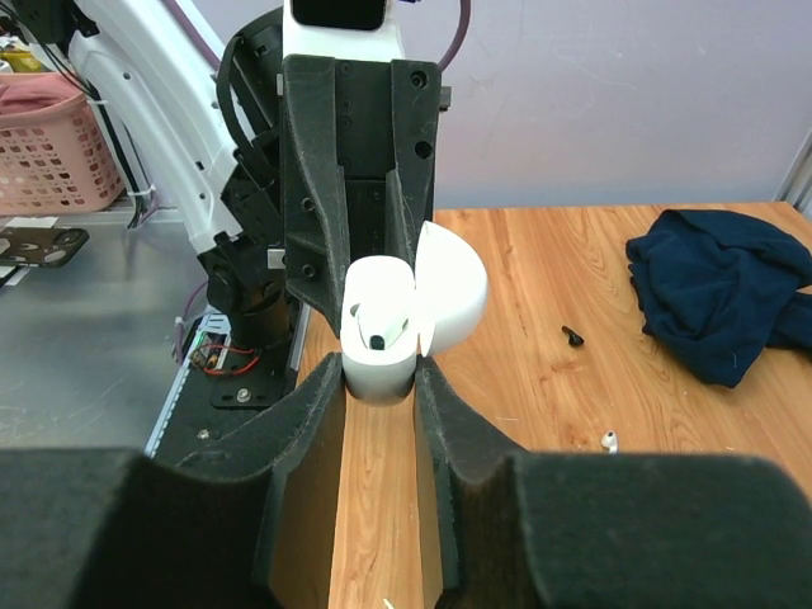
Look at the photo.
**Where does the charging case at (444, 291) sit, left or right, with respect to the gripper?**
Right

